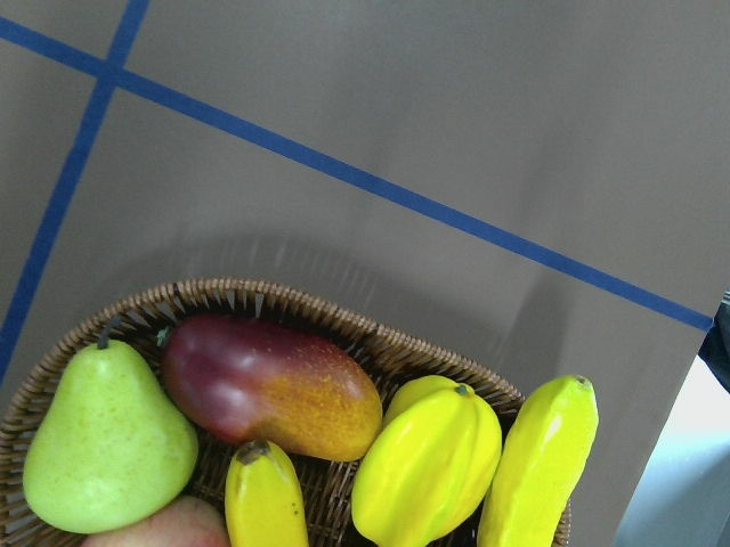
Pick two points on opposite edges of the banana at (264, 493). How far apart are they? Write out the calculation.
True size ≈ 3.4 cm
Edges: (225, 493), (301, 493)
Size in pixels = 301 - 225 = 76 px
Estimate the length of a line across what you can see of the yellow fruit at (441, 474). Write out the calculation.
True size ≈ 6.1 cm
Edges: (375, 441), (483, 496)
Size in pixels = √((483 - 375)² + (496 - 441)²) = 121 px
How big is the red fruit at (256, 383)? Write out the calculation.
True size ≈ 10.9 cm
Edges: (161, 368), (380, 403)
Size in pixels = √((380 - 161)² + (403 - 368)²) = 222 px
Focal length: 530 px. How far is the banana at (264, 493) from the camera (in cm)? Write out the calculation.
Depth = focal length · true size / size in pixels = 530 · 3.4 / 76 = 23.7 cm
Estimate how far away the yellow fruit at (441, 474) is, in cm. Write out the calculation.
Depth = focal length · true size / size in pixels = 530 · 6.1 / 121 = 26.7 cm
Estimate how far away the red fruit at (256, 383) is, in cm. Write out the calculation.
Depth = focal length · true size / size in pixels = 530 · 10.9 / 222 = 26.0 cm
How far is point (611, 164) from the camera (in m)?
0.336
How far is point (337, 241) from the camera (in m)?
0.317
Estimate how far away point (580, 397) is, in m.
0.260
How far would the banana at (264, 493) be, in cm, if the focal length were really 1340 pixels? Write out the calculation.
Depth = focal length · true size / size in pixels = 1340 · 3.4 / 76 = 59.9 cm
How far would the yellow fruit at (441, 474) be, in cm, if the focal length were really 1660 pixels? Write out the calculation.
Depth = focal length · true size / size in pixels = 1660 · 6.1 / 121 = 83.7 cm
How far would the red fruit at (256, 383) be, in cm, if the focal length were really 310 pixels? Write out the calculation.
Depth = focal length · true size / size in pixels = 310 · 10.9 / 222 = 15.2 cm
